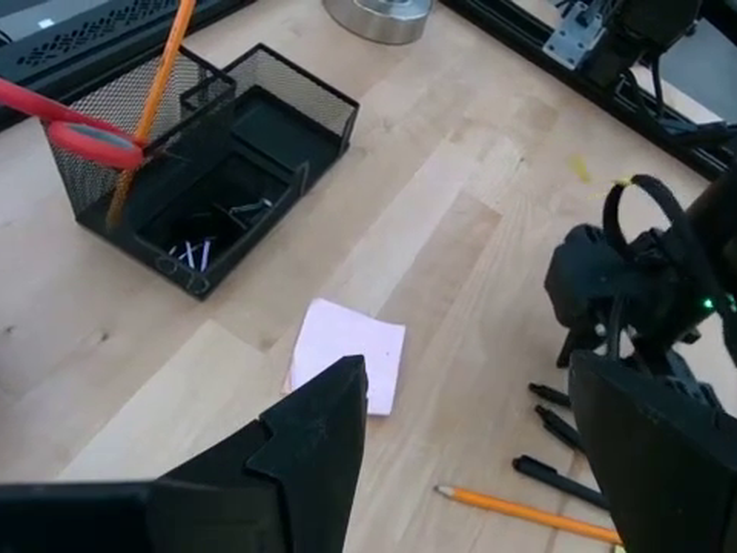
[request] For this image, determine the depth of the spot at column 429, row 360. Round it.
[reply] Approximately 38 cm.
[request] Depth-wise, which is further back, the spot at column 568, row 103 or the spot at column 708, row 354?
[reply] The spot at column 568, row 103.
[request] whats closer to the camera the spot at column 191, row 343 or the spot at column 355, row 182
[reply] The spot at column 191, row 343.
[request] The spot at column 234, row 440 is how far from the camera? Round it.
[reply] Approximately 7 cm.
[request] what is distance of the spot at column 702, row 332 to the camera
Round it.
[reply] Approximately 47 cm.
